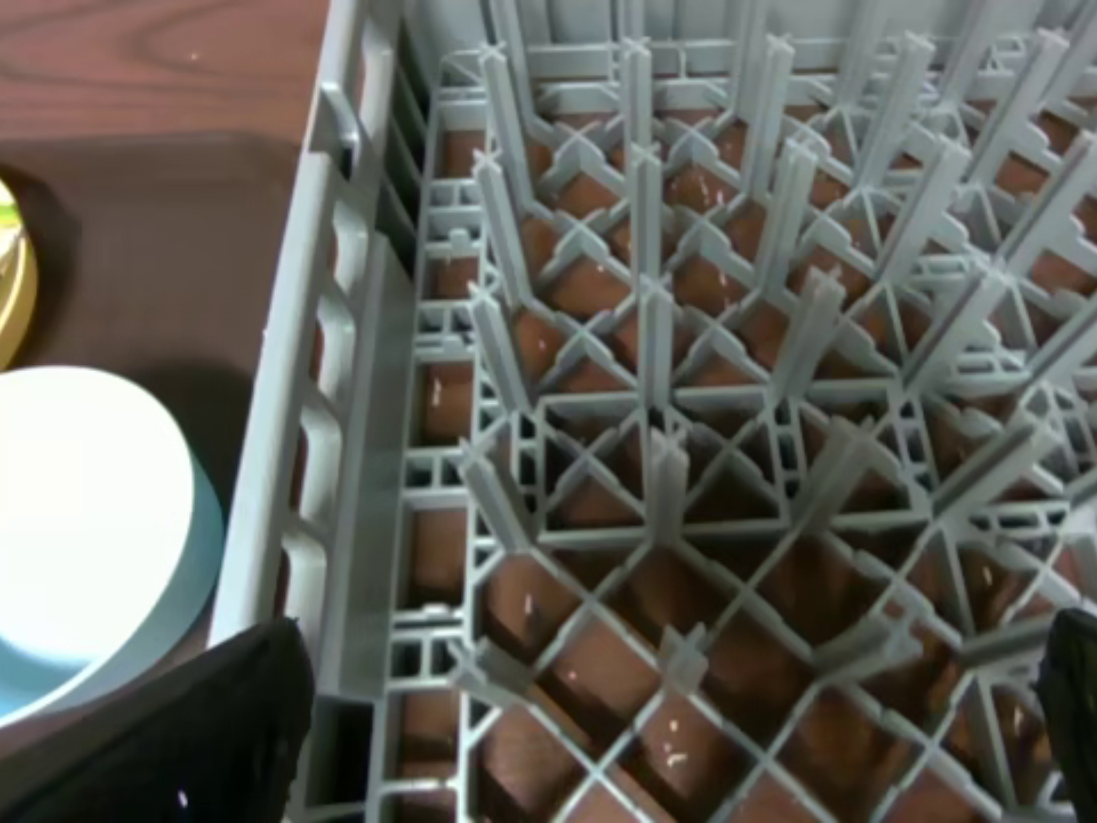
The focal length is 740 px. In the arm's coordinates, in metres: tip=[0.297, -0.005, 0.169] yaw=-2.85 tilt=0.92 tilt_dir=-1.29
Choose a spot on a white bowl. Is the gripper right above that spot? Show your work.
White bowl: pixel (76, 494)
Where the gripper would land: (656, 755)
Error right in the image ≈ -0.220 m
Error up in the image ≈ 0.086 m
Image right, in the arm's axes = (cos(yaw), sin(yaw)) = (cos(-2.85), sin(-2.85)) = (-0.958, -0.287)
Image up, in the arm's axes = (-sin(yaw), cos(yaw)) = (0.287, -0.958)
Move = error right × image right + error up × image up = -0.220 × (-0.958, -0.287) + 0.086 × (0.287, -0.958) = (0.235, -0.019) m
Goal = tip + move = (0.297, -0.005) + (0.235, -0.019) = (0.532, -0.024) m
Distance to move = √(0.235² + (-0.019)²) = 0.236 m
Lined up (within 0.02 m)? 0.236 ≥ 0.02, so no
